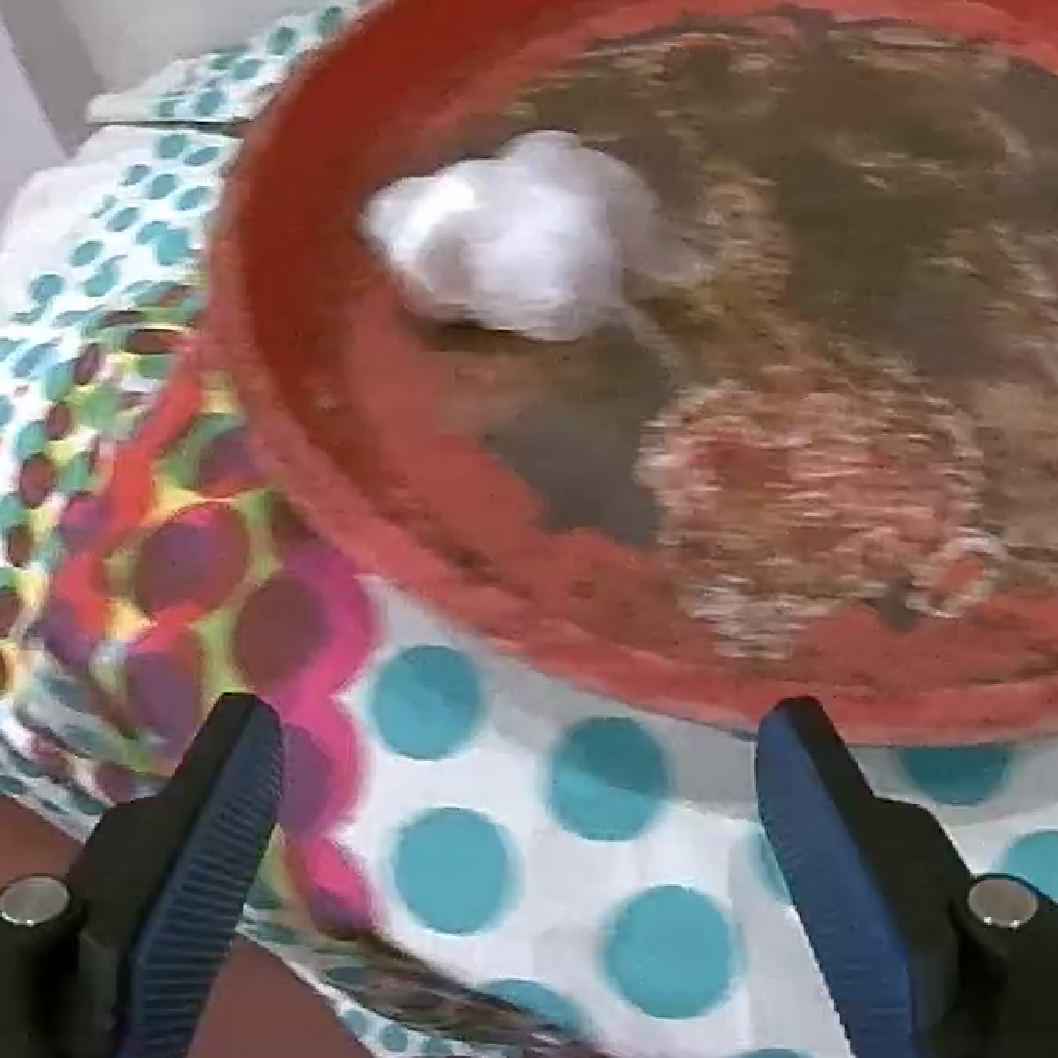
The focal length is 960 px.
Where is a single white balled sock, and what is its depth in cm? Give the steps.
Pixel: (517, 259)
Edges: (400, 294), (654, 196)
Size in the image = √((654 − 400)² + (294 − 196)²) = 272 px
Physical size ≈ 6.5 cm
Distance = focal length × physical size ÷ size in the image = 960 × 6.5 ÷ 272 = 22.9 cm
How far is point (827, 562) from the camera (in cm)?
19.1
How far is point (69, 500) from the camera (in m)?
0.386
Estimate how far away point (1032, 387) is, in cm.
20.8
